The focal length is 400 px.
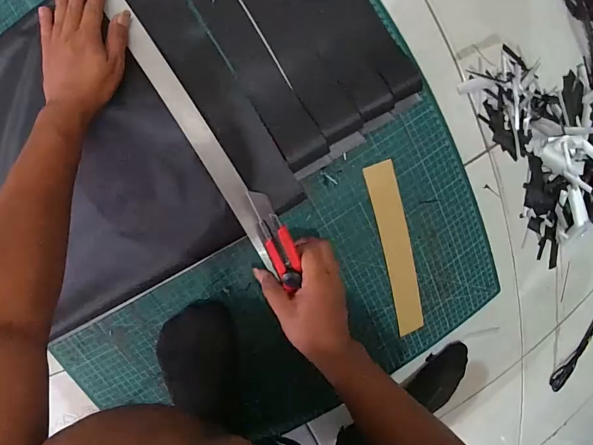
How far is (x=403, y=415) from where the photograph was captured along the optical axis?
367mm

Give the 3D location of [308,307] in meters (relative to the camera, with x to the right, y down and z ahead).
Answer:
(0.015, 0.087, 0.409)

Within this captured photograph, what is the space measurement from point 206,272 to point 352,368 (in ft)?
0.662

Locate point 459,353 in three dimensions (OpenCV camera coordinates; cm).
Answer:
(26.9, 20.0, 57.2)

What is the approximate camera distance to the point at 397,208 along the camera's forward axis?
1.624 feet

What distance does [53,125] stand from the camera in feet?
0.990

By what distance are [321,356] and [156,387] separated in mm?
232

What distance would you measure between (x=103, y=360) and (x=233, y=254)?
22.4cm

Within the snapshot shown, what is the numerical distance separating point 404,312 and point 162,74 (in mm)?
430

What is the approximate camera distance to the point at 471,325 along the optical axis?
576 millimetres

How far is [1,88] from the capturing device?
343mm

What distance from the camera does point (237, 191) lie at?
42.4 centimetres

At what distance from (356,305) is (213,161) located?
0.260 metres

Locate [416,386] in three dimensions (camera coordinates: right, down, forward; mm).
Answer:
(202, 250, 573)

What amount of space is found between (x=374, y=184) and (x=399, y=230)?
7.1 centimetres

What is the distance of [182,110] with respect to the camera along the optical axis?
0.399 m

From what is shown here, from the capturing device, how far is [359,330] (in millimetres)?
523

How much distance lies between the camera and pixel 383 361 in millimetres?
545
